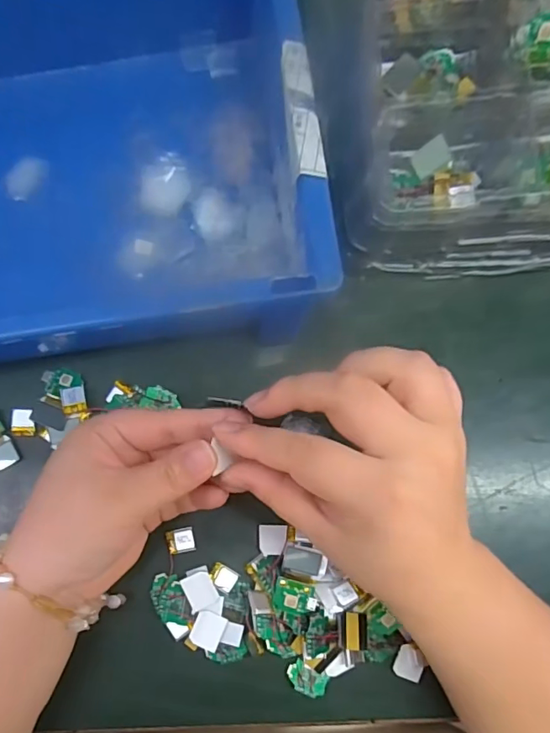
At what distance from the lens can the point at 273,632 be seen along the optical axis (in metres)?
0.28

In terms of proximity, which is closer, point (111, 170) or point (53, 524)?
point (53, 524)

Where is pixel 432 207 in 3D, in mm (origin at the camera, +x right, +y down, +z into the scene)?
(79, -76, 319)

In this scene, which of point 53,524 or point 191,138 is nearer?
point 53,524

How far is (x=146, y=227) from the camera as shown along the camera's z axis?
1.079ft

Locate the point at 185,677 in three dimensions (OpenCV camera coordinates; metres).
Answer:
(-0.054, 0.188, 0.269)

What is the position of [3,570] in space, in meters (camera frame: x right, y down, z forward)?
(-0.131, 0.097, 0.213)

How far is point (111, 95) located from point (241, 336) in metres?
0.17

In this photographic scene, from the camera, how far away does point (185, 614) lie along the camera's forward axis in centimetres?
28.0

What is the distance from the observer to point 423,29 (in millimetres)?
353

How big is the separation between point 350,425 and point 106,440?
117 millimetres

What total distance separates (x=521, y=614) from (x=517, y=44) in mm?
301

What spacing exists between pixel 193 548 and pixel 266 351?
13.5cm

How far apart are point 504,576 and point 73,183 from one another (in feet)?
1.09

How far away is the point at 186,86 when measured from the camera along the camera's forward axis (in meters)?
0.37

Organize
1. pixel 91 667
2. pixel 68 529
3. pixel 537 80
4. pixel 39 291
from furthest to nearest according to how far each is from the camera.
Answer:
pixel 537 80, pixel 39 291, pixel 91 667, pixel 68 529

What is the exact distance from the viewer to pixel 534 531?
1.071 feet

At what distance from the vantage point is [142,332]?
12.76 inches

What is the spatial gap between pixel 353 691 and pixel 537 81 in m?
0.36

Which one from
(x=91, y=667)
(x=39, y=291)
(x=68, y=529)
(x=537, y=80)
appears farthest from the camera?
(x=537, y=80)

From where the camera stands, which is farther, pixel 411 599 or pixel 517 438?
pixel 517 438

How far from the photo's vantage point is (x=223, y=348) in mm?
337

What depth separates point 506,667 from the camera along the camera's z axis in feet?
0.74
